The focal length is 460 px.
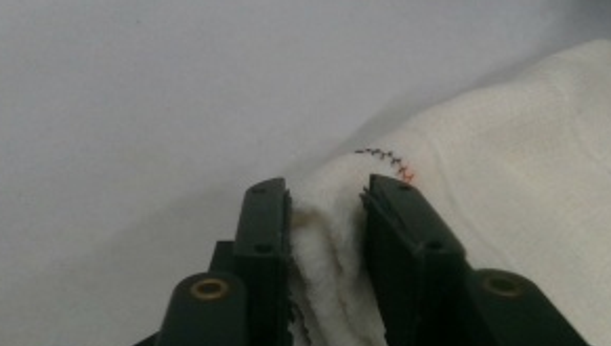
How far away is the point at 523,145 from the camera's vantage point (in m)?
0.113

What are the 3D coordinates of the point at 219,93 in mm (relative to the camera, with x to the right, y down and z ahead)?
(-24, -22, 128)

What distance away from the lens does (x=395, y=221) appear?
79 mm

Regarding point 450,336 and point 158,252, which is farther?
point 158,252

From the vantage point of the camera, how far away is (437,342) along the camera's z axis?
0.235 feet

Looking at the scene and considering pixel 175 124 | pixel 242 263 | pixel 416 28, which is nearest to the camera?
pixel 242 263

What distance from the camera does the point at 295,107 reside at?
0.133 metres

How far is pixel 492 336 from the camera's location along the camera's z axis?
57 mm

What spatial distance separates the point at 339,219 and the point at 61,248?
0.062 meters

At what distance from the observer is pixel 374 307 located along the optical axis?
88mm

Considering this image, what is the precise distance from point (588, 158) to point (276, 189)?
0.084m

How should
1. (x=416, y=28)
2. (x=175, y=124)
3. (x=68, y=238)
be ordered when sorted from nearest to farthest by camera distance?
(x=68, y=238) → (x=175, y=124) → (x=416, y=28)

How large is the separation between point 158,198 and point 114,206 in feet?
0.034

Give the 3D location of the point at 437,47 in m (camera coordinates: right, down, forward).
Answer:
(0.045, -0.043, 0.160)

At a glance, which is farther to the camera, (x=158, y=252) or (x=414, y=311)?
(x=158, y=252)

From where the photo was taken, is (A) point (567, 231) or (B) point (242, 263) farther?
(A) point (567, 231)

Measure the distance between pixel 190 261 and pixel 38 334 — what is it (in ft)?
0.113

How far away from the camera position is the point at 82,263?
9.8cm

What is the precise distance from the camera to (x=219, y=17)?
141 mm

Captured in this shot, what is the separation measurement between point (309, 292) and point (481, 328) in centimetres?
3.6

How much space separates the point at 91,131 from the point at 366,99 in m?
0.079

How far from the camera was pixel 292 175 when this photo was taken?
122mm

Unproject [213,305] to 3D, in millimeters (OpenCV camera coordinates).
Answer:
(-13, 18, 61)
